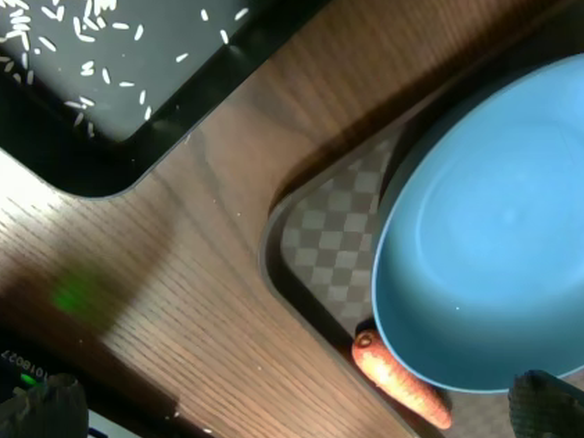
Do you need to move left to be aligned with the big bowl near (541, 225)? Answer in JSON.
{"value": false}

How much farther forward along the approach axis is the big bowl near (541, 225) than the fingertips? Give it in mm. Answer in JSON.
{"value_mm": 184}

